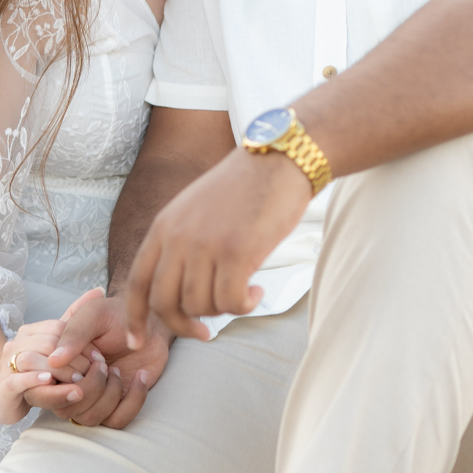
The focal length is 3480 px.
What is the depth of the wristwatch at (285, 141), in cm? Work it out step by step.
Edge pixels: (250, 123), (331, 181)
Real size ≈ 7.1 cm
Size in the image = √((331 − 250)² + (181 − 123)²) = 100 px
Depth = focal length × real size / size in the image = 3480 × 7.1 / 100 = 247.1 cm
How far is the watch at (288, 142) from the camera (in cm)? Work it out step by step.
Edge pixels: (250, 123), (331, 181)
Real size ≈ 7.1 cm
Size in the image = √((331 − 250)² + (181 − 123)²) = 100 px
Depth = focal length × real size / size in the image = 3480 × 7.1 / 100 = 247.1 cm
